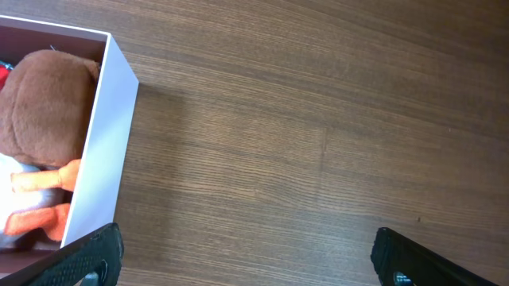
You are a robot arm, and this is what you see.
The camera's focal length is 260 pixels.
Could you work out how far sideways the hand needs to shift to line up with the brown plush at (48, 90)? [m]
left 0.16
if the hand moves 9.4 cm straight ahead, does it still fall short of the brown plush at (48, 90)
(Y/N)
Y
